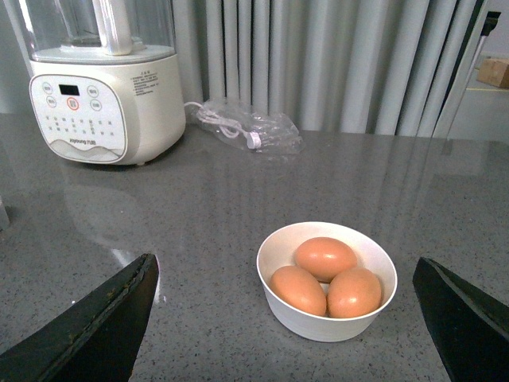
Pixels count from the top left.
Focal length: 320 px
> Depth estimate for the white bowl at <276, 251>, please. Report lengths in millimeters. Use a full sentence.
From where the picture was taken, the white bowl at <276, 251> is about 304 millimeters away.
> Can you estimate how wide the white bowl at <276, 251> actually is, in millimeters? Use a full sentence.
From the image, the width of the white bowl at <276, 251> is estimated at 113 millimeters.
